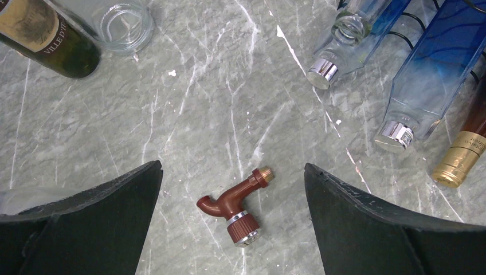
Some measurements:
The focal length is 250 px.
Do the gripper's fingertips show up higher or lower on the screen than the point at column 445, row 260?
Higher.

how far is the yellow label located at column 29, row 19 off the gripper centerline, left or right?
24.5 centimeters to the left.

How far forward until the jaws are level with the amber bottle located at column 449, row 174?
6.4 centimeters.

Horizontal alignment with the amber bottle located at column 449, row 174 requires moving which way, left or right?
Right.

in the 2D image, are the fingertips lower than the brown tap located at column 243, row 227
No.

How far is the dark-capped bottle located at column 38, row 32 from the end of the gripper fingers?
32.5 centimeters.

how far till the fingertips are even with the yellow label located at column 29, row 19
20.7 centimeters.

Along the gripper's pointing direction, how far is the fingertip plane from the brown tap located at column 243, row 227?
2.4 centimeters.

